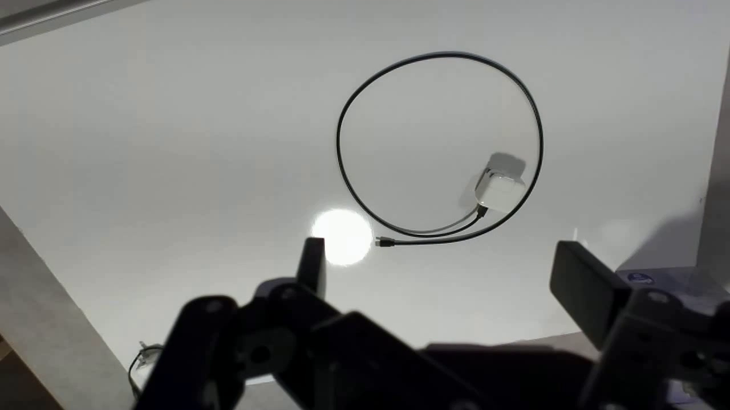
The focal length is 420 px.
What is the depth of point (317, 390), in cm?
9.8
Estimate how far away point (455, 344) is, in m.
0.641
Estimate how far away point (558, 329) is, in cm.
66.1
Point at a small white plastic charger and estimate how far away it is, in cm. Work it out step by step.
Location: (500, 187)
Opposite edges: (478, 182), (520, 199)
Size in pixels = √((520 - 478)² + (199 - 182)²) = 45 px
Actual size ≈ 5.4 cm
Depth = focal length × actual size / size in pixels = 420 × 5.4 / 45 = 50.4 cm
